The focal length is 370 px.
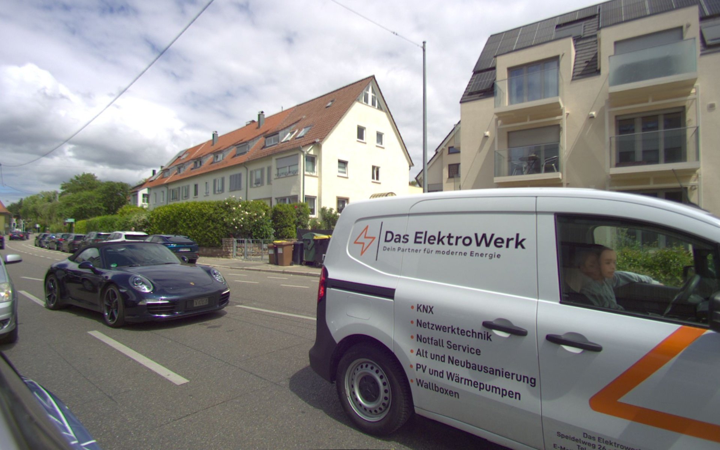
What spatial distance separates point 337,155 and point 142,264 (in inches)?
835

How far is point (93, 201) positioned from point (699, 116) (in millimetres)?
55885

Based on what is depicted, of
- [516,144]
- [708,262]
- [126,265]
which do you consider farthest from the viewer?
[516,144]

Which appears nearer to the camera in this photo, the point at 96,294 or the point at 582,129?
the point at 96,294

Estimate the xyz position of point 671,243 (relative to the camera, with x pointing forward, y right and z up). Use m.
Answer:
(1.72, 1.45, -0.09)

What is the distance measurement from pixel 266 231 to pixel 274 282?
1037 centimetres

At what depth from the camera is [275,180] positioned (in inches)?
1111

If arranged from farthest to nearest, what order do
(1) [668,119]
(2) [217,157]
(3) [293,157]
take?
1. (2) [217,157]
2. (3) [293,157]
3. (1) [668,119]

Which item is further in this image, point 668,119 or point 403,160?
point 403,160

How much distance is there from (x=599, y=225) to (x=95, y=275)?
703 cm

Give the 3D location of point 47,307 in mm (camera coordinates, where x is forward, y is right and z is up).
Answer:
(7047, -5776, -1538)

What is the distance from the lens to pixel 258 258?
21.3 meters

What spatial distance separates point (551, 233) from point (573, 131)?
15.1m

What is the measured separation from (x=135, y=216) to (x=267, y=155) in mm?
10948

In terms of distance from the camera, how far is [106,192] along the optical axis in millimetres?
48091

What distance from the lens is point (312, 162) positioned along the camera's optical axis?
102 feet

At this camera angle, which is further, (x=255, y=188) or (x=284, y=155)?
(x=255, y=188)

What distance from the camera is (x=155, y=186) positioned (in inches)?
1951

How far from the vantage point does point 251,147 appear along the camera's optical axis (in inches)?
1402

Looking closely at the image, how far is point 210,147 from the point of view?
48702 mm

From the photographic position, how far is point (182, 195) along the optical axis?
1742 inches

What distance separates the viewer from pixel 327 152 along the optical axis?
2728 cm

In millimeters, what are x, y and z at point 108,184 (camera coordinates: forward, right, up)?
(48581, -31994, 4973)
